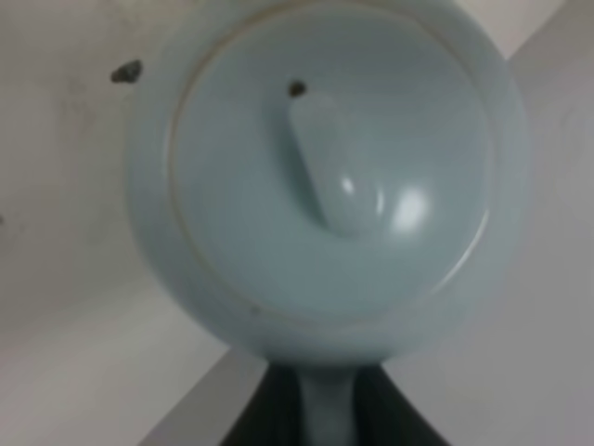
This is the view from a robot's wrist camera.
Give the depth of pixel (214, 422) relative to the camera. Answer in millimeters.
390 millimetres
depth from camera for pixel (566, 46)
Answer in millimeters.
373 millimetres
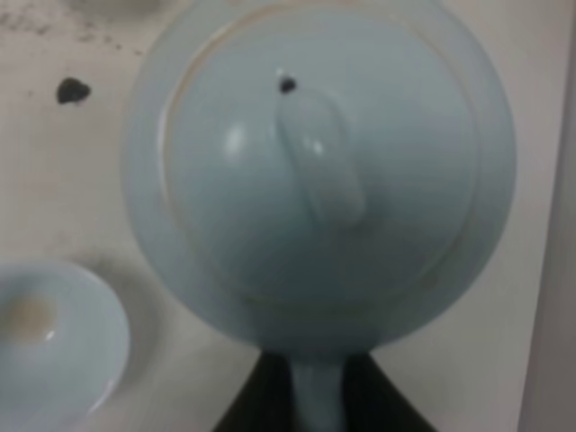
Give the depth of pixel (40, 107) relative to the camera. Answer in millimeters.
203 millimetres
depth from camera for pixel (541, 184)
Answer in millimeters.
328 millimetres
